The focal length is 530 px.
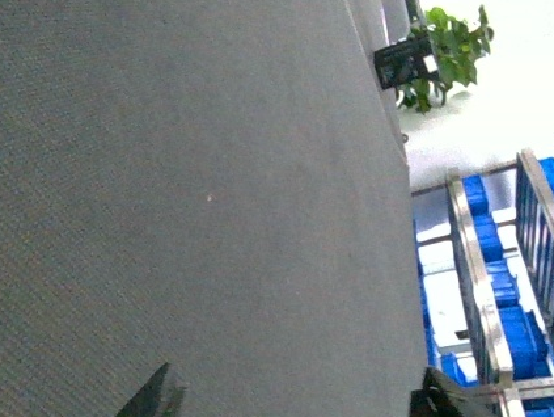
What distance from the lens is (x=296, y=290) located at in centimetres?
36.9

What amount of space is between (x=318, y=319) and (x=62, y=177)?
0.269 metres

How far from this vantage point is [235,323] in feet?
0.871

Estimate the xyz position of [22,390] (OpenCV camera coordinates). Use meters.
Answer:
(-0.068, 0.048, 0.134)

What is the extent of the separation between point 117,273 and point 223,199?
0.111 meters

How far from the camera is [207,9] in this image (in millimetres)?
338

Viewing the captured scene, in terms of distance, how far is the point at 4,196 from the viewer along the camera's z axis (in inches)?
5.73

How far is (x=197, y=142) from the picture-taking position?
27.6 centimetres

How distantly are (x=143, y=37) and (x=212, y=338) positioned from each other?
14.3 cm

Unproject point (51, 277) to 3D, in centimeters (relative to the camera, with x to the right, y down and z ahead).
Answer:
(-6.8, 2.1, 15.4)

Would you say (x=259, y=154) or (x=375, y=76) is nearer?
(x=259, y=154)

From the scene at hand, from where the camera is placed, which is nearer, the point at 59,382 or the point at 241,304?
the point at 59,382

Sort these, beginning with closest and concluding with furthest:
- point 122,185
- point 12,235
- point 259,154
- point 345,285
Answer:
point 12,235 < point 122,185 < point 259,154 < point 345,285

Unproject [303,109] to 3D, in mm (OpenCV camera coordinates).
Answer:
(24, -91, 507)

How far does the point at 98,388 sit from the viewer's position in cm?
16.2

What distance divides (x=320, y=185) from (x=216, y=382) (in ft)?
0.963

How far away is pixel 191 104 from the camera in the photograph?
28.1cm

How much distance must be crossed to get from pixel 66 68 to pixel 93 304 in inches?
3.32

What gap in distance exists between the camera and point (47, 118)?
0.563 feet

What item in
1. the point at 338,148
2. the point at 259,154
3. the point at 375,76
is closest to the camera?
the point at 259,154

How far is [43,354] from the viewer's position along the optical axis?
144mm

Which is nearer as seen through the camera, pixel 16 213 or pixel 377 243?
pixel 16 213
